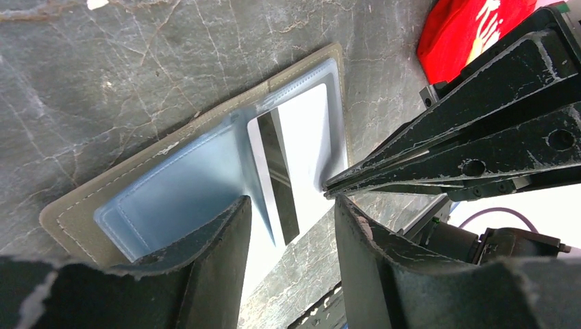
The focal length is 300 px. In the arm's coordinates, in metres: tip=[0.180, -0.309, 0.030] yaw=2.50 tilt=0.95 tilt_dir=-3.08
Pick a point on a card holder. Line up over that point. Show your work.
Card holder: at (165, 198)
Spot straight below the gripper: (267, 192)
Error right in the image ≈ -0.053 m
Error up in the image ≈ 0.014 m (measured parallel to the ground, though from here the point appears below the landing spot)
Image right, in the arm's axes = (cos(yaw), sin(yaw)) = (cos(2.50), sin(2.50)) = (-0.801, 0.598)
Image up, in the arm's axes = (-sin(yaw), cos(yaw)) = (-0.598, -0.801)
Move = error right × image right + error up × image up = -0.053 × (-0.801, 0.598) + 0.014 × (-0.598, -0.801) = (0.034, -0.043) m
New position = tip + move = (0.180, -0.309) + (0.034, -0.043) = (0.214, -0.352) m
Distance to move = √(0.034² + (-0.043)²) = 0.055 m
Lined up before moving (within 0.02 m)? 0.055 ≥ 0.02, so no
